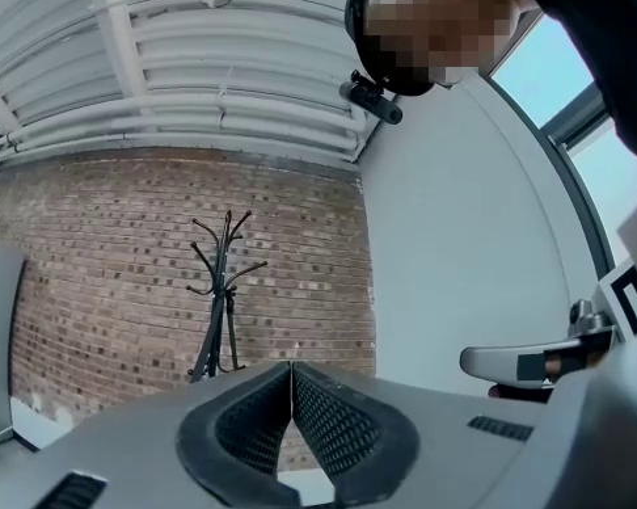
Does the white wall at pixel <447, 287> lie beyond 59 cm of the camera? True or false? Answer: true
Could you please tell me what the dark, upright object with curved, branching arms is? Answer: A coat rack
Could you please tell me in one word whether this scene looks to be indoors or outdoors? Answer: Indoors
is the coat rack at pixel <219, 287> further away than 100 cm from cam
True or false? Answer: false
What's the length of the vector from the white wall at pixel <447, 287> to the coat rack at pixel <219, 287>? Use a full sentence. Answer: Taking depth into account, the white wall at pixel <447, 287> and the coat rack at pixel <219, 287> are 103.5 cm apart.
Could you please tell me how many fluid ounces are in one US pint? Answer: 16 US fluid ounces
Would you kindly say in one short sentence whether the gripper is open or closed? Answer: The gripper looks closed, with its fingertips meeting.
